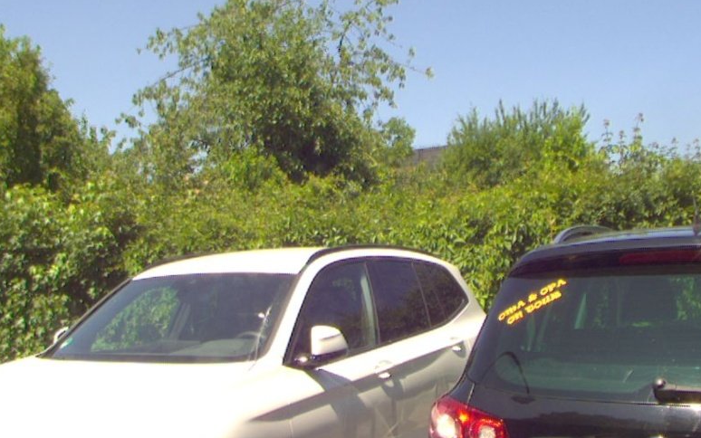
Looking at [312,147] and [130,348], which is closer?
[130,348]

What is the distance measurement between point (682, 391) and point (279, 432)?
1952 millimetres

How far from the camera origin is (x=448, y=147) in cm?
2955

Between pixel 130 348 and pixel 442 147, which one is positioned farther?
pixel 442 147

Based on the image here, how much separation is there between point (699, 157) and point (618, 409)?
627 cm

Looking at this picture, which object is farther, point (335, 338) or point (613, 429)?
point (335, 338)

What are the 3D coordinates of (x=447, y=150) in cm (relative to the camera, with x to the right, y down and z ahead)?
(313, -207, 2946)

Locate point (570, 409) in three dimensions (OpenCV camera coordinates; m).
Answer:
(0.64, 0.53, 2.58)

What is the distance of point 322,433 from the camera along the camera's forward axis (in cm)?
414

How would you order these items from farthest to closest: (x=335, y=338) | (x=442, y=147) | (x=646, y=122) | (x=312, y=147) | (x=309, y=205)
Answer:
(x=442, y=147), (x=312, y=147), (x=309, y=205), (x=646, y=122), (x=335, y=338)

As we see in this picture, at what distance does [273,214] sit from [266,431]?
6486 millimetres

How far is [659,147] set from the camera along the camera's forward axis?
8077 millimetres

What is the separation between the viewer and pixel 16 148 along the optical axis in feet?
57.3

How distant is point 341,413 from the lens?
14.1 feet

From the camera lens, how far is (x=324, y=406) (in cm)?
421

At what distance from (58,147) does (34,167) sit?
592 millimetres

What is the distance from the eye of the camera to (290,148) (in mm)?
15999

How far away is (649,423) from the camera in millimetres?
2434

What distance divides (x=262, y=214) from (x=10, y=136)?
27.1 ft

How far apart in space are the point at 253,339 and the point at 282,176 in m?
9.56

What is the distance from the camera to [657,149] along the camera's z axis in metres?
8.05

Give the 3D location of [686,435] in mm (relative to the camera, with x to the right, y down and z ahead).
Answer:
(914, 570, 2423)

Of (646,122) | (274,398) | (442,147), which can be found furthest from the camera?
(442,147)
